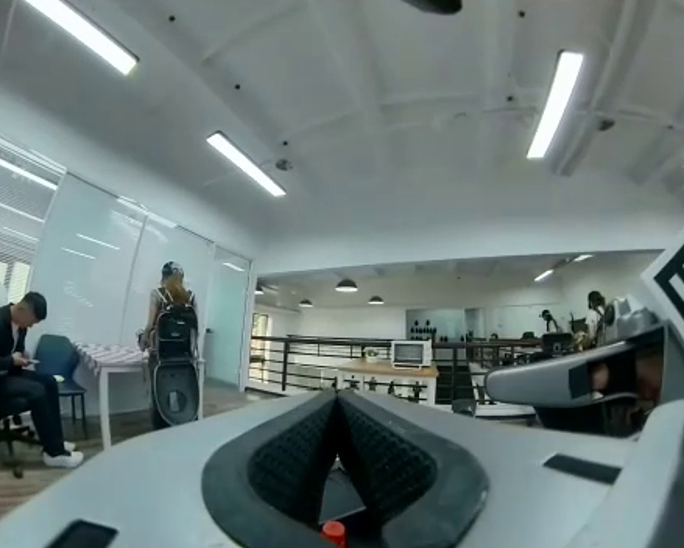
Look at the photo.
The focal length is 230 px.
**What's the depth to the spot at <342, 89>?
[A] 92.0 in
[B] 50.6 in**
[A] 92.0 in

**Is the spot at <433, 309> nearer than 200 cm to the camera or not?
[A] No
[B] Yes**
[A] No

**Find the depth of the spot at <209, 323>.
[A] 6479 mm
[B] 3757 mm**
[B] 3757 mm

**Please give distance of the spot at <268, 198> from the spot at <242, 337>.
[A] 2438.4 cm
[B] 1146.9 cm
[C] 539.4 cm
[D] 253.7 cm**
[D] 253.7 cm

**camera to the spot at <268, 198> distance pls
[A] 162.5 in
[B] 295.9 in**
[A] 162.5 in

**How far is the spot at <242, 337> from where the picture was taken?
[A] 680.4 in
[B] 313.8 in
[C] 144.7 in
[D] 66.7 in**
[C] 144.7 in

